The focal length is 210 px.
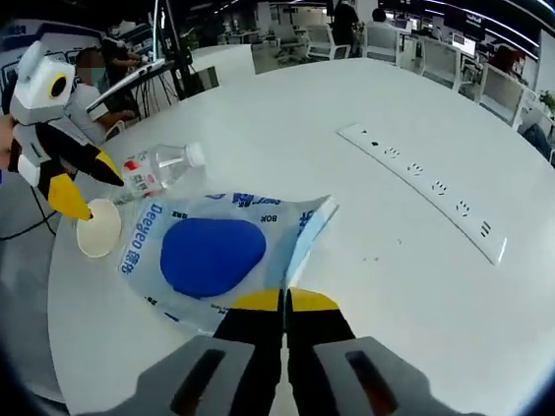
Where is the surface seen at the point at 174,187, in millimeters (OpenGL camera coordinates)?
(-143, 27, -263)

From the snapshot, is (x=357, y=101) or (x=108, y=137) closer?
(x=357, y=101)

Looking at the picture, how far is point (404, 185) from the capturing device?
21.3cm

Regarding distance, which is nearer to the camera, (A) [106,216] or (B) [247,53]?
(A) [106,216]

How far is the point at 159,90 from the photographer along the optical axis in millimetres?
1392

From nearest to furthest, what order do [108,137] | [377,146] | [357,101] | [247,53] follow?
[377,146], [357,101], [108,137], [247,53]

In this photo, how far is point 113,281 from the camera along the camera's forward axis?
17.6 cm

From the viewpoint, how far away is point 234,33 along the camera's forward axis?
3.59 m

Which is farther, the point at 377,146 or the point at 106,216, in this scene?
the point at 377,146

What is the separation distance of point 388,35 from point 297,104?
2.56 m

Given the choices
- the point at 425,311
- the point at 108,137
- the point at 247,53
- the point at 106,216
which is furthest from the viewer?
the point at 247,53

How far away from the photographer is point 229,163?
0.28 meters

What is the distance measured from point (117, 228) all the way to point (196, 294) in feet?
0.55

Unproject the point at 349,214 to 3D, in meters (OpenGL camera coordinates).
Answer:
(0.073, -0.007, -0.200)

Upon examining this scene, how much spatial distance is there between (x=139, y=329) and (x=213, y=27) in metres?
5.51

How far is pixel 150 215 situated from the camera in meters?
0.21

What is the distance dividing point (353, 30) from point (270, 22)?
2.66 meters

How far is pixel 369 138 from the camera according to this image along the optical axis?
0.28 metres

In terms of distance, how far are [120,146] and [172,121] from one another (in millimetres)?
163

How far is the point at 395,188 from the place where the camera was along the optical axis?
0.21 metres

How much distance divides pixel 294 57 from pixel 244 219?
4541 millimetres

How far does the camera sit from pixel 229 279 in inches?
5.76

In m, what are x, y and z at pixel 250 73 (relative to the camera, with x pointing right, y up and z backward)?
(-0.265, 1.286, -1.673)
